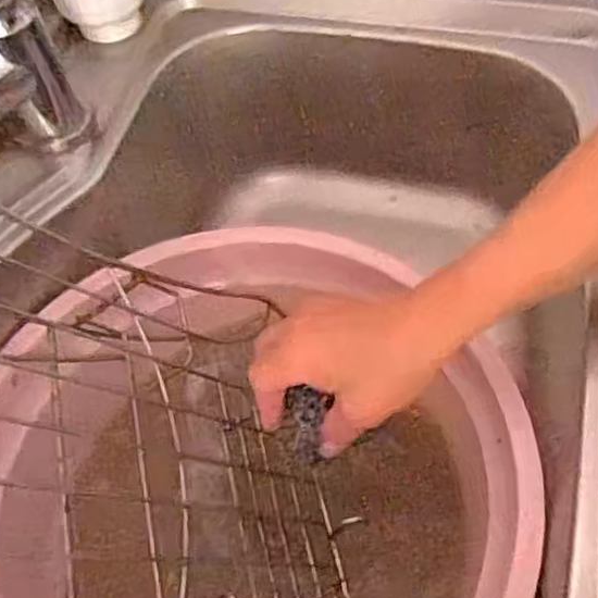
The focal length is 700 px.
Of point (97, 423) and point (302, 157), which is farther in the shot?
point (302, 157)

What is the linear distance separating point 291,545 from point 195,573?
0.062 meters

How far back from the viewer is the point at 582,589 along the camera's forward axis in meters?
0.317

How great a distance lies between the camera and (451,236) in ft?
1.974

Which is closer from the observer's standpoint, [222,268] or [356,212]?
[222,268]

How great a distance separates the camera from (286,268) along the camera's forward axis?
1.615ft

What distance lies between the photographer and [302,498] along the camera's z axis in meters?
0.447

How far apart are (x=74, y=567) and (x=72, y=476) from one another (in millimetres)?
61

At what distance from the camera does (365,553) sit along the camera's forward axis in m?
0.427

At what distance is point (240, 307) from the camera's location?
0.508 metres

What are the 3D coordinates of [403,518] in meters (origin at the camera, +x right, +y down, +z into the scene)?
(0.068, 0.140, 0.436)

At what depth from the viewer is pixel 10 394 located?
0.465m

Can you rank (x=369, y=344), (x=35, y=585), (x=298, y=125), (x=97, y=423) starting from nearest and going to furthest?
(x=369, y=344)
(x=35, y=585)
(x=97, y=423)
(x=298, y=125)

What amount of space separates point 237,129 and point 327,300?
18.1 centimetres

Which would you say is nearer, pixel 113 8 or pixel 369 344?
pixel 369 344

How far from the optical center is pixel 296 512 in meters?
0.445

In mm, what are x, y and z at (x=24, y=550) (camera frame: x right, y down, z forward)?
(-174, 163, 471)

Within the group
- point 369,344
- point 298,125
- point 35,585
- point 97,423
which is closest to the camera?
point 369,344

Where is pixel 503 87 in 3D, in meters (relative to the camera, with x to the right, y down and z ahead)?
(0.153, -0.156, 0.508)

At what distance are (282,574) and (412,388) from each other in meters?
0.161

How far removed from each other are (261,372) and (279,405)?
0.029m

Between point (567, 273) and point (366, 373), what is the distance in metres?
0.109

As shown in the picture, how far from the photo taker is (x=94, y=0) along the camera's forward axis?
0.491 m
